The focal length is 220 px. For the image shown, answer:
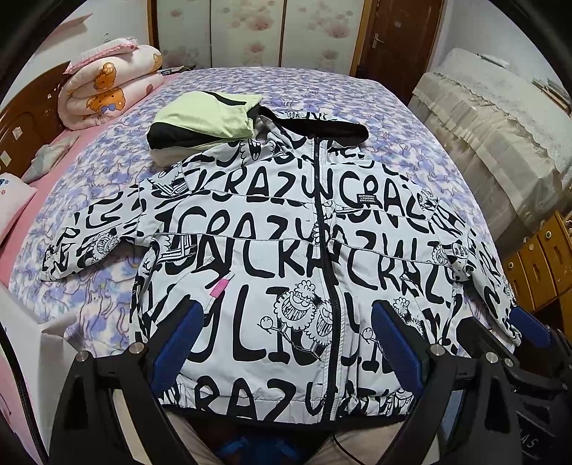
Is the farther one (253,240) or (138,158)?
(138,158)

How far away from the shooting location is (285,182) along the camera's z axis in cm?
48.0

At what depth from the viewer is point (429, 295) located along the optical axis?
0.330 m

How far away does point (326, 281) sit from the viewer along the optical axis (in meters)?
0.339

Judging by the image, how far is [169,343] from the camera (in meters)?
0.073

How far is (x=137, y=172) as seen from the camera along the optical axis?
0.487 metres

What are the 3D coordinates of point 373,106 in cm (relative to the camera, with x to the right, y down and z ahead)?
(42.1, -64.4, 83.7)

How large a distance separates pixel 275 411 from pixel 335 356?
12.2cm

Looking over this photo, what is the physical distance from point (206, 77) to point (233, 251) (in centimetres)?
134.1

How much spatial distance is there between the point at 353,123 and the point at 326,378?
63.1 cm

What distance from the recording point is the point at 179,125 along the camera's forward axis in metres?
0.431

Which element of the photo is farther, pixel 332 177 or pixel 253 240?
pixel 332 177

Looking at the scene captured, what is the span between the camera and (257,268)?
0.352 metres

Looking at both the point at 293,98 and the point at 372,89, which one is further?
the point at 372,89

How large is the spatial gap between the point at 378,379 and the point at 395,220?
0.321 m

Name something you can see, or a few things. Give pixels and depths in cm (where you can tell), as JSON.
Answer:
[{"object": "purple floral sheet", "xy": [358, 99], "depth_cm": 87.2}, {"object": "rolled pink quilt", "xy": [107, 85]}]

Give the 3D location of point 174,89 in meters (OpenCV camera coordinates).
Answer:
(-0.631, -0.880, 0.925)

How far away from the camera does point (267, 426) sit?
0.793ft
